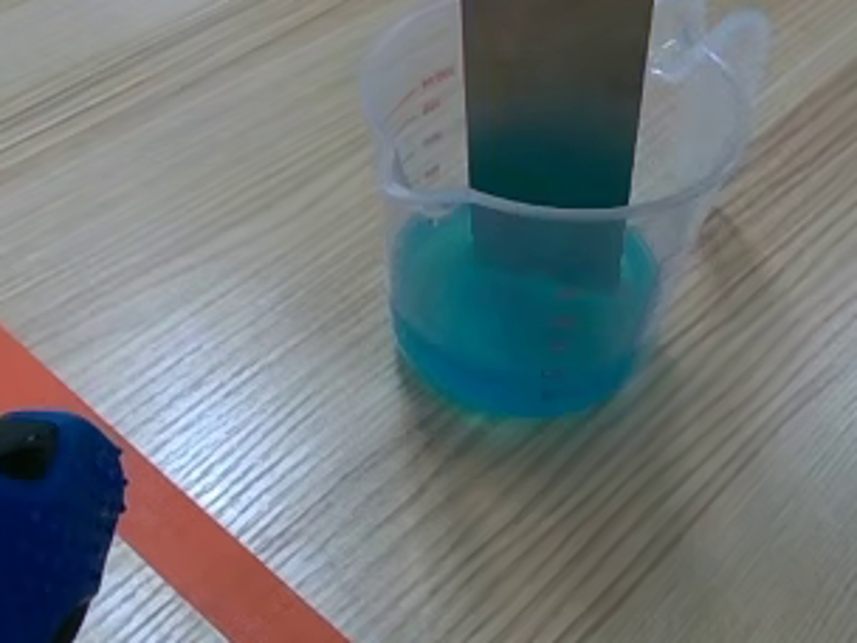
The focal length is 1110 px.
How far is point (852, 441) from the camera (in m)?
0.313
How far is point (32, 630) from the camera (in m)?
0.097
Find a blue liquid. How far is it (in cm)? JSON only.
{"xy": [511, 331], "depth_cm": 28.2}
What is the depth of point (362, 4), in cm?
44.1
